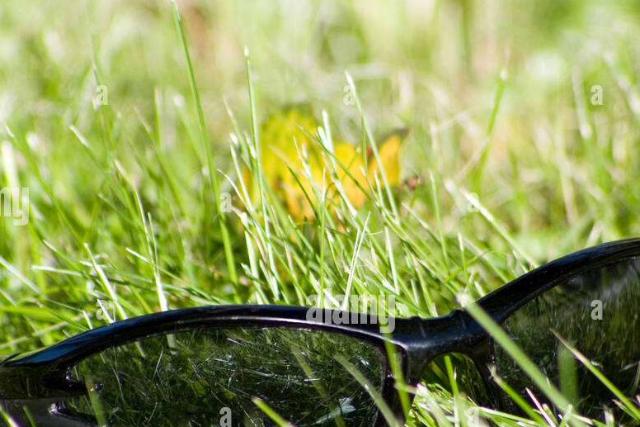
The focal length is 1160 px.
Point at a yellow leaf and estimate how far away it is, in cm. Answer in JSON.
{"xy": [317, 164], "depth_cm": 26.2}
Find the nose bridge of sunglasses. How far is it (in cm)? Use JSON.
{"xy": [440, 340], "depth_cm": 20.9}
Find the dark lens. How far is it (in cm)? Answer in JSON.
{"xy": [228, 384], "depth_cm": 20.9}
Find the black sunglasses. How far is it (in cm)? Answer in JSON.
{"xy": [351, 367], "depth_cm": 20.9}
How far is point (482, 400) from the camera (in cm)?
21.7
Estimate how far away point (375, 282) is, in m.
0.231
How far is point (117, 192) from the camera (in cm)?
25.2
